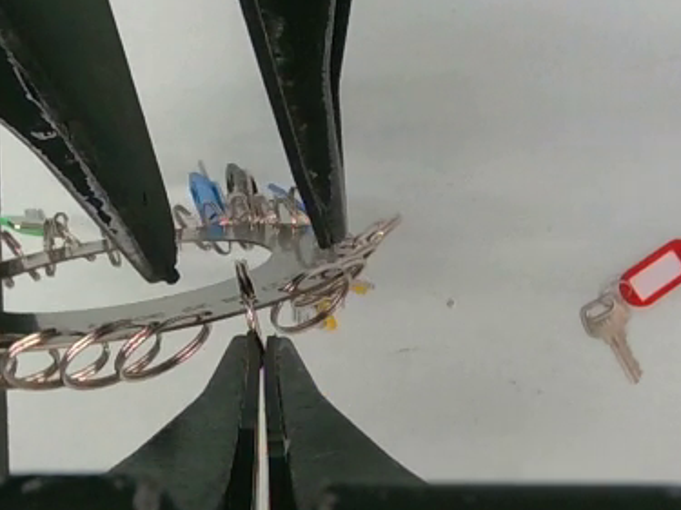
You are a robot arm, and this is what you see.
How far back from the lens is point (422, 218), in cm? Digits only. 39.6
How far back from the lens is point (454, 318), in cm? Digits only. 40.1
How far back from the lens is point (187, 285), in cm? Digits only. 37.8
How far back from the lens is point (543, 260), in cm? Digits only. 40.4
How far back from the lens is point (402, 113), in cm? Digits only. 39.1
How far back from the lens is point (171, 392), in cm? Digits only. 38.9
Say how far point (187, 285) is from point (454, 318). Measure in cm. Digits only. 14.8
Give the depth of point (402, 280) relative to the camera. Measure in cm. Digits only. 39.7
